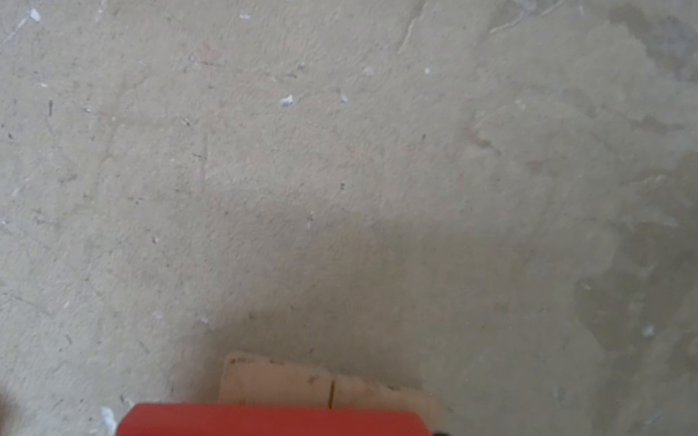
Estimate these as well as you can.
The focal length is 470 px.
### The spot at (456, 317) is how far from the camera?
approximately 12.9 cm

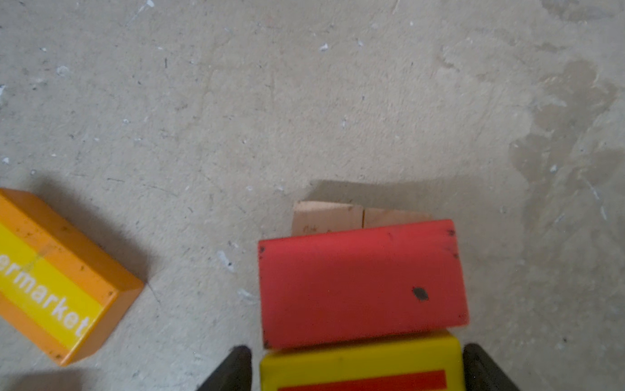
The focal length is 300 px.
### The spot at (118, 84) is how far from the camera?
approximately 14.0 cm

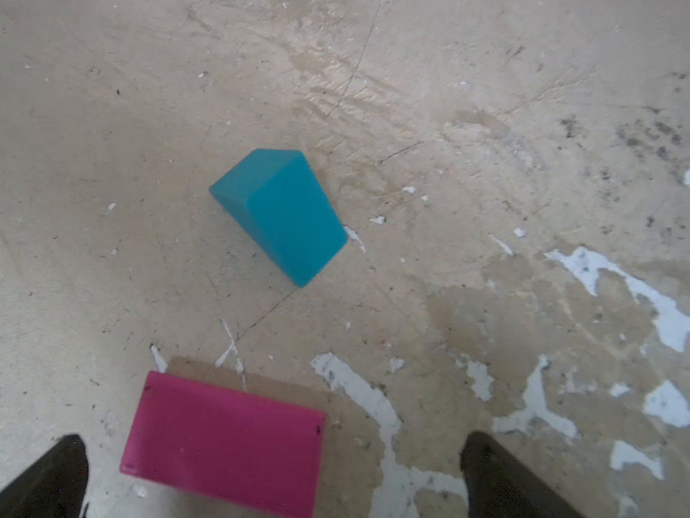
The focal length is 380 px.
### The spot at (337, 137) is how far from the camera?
approximately 17.4 cm

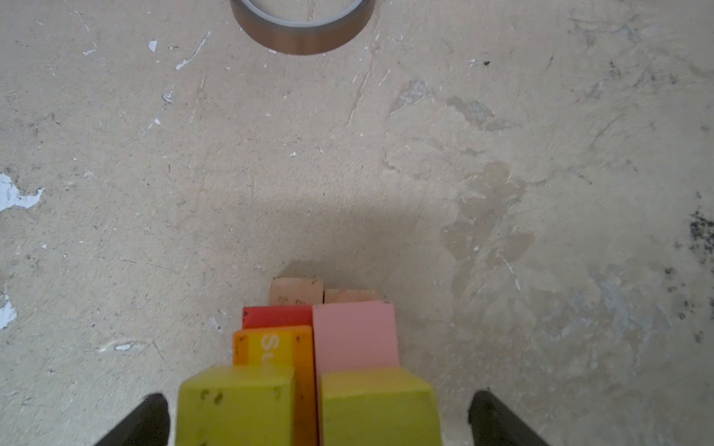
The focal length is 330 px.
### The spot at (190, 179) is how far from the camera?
approximately 16.5 cm

